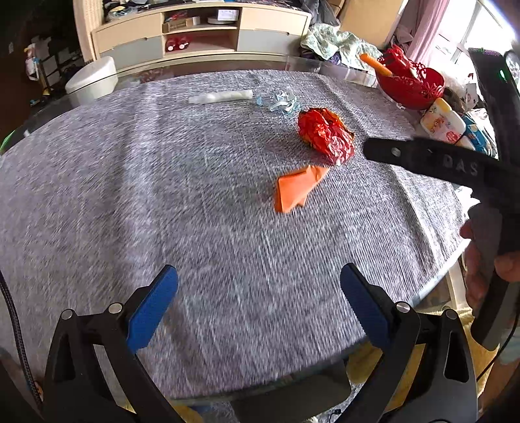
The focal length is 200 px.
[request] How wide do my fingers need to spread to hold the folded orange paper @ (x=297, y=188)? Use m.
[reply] It's about 0.026 m across.
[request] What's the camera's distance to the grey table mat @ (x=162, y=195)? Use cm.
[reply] 16.1 cm from the camera.
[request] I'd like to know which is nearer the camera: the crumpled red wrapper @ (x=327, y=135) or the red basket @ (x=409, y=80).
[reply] Going with the crumpled red wrapper.
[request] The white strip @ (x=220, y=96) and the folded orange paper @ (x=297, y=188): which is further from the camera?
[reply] The white strip is more distant.
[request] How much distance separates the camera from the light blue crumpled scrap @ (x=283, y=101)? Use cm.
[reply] Maybe 22.8 cm.
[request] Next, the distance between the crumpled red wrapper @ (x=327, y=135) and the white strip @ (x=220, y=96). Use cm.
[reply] Estimated: 14.5 cm.
